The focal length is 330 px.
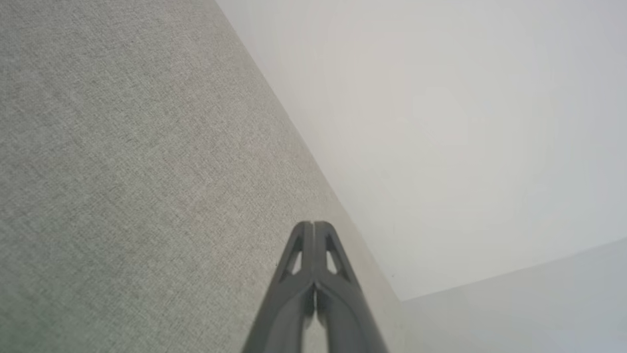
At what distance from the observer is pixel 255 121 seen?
33.6cm

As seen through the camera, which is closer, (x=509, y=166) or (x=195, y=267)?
(x=195, y=267)

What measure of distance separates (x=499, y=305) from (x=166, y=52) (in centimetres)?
91.7

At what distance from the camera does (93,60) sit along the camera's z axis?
19.3 centimetres

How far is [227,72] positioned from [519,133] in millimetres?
538

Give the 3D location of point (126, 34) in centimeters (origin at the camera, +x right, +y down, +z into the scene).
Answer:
(-13.2, -10.0, 22.7)

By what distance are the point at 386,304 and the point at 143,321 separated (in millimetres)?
388

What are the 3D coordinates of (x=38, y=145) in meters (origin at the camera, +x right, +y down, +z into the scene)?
(-0.127, -0.014, 0.148)

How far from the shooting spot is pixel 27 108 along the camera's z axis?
150mm

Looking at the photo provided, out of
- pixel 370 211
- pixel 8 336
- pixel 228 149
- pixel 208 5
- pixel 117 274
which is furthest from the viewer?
pixel 370 211

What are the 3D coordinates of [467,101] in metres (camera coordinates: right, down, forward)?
(0.281, -0.139, 0.584)

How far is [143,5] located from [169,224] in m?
0.185

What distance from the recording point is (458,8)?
506 mm

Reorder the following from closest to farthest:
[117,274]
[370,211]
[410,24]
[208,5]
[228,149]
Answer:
[117,274] → [228,149] → [208,5] → [410,24] → [370,211]

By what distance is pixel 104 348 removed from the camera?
0.143 meters

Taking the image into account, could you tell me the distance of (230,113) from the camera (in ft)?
0.982

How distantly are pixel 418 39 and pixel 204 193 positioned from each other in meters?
0.481

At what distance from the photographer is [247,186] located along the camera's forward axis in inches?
10.71

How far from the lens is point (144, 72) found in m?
0.226

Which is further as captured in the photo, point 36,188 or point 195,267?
point 195,267

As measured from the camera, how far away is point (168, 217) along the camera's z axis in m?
0.194

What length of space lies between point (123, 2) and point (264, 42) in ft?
1.269

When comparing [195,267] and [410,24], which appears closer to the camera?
[195,267]
